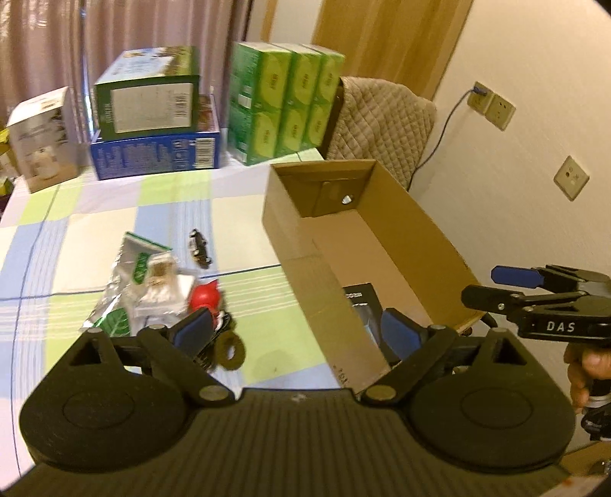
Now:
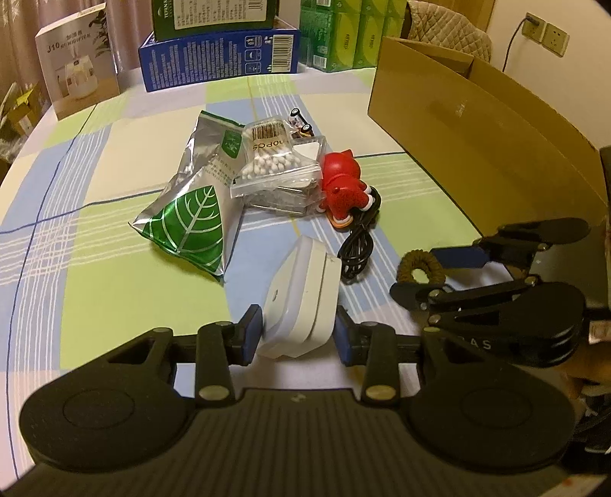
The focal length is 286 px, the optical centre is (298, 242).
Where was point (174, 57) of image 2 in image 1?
[117, 156]
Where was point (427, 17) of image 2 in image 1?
[363, 94]
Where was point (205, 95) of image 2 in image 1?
[138, 196]
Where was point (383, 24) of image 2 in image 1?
[307, 113]
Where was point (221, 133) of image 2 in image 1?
[135, 259]
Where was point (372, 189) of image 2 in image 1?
[226, 314]
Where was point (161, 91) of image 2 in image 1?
[108, 181]
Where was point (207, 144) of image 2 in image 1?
[126, 271]
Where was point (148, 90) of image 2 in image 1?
[99, 178]
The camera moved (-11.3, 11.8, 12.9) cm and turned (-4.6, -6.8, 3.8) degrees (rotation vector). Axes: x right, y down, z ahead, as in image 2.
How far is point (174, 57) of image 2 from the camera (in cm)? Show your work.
In image 1: (117, 156)
Lens distortion: too large to triangulate
Estimated depth ≈ 37.2 cm
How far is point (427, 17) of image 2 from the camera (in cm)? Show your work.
In image 1: (363, 94)
Lens distortion: too large to triangulate
Estimated depth ≈ 52.9 cm
